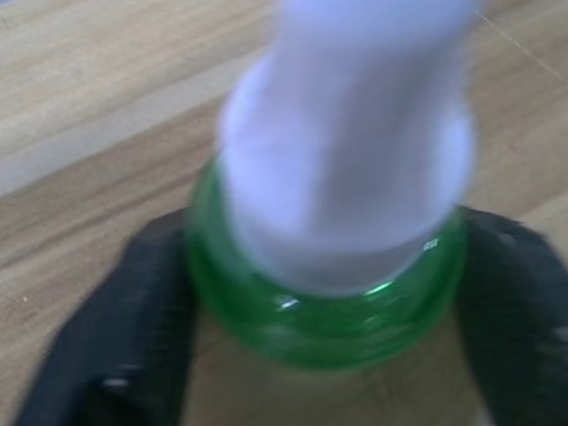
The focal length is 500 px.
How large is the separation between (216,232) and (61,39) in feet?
0.29

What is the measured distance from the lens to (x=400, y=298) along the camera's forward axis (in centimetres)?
7.4

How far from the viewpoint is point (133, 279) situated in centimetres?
6.8

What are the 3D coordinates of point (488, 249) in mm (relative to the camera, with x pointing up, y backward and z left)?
(-5, -73, -30)

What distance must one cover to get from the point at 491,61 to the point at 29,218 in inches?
4.53

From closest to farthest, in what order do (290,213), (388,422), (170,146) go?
(290,213)
(388,422)
(170,146)

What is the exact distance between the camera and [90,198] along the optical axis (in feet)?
0.36

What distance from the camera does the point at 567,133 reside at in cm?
11.4

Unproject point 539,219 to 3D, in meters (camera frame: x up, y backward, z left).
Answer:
(-0.001, -0.106, -0.054)

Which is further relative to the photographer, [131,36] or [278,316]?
[131,36]

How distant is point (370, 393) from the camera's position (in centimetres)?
8.6

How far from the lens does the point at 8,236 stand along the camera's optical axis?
105 mm

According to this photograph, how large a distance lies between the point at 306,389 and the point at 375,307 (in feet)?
0.08

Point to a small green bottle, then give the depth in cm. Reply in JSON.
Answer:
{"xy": [325, 294], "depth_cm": 6.9}

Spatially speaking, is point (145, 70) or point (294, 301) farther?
point (145, 70)

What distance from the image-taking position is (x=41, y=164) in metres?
0.11

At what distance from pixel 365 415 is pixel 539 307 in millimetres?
36

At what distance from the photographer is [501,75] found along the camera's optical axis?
121 mm
